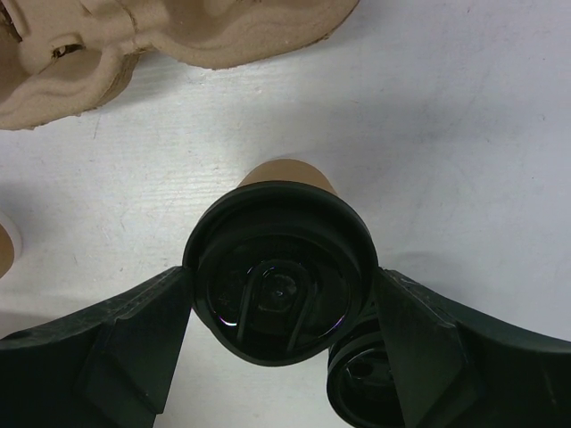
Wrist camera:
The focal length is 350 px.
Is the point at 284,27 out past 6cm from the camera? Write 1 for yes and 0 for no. 1
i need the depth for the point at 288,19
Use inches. about 5.8in
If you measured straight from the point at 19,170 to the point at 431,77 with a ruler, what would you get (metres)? about 0.278m
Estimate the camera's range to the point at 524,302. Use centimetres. about 27.2cm
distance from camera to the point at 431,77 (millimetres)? about 207mm
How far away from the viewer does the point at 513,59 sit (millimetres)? about 201mm
